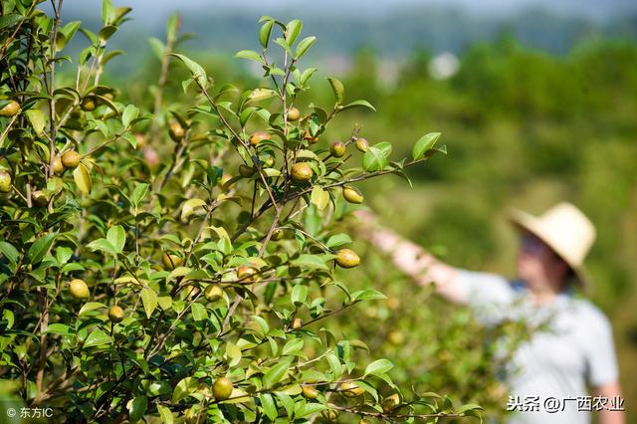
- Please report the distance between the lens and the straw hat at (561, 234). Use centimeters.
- roughly 297.4 cm
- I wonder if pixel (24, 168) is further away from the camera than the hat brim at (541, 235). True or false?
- false
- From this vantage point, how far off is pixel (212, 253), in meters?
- roughly 1.626 m
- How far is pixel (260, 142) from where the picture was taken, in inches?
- roughly 65.2 in
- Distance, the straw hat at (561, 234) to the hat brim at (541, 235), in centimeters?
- roughly 7.3 cm
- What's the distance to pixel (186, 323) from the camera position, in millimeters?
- roughly 1674 mm
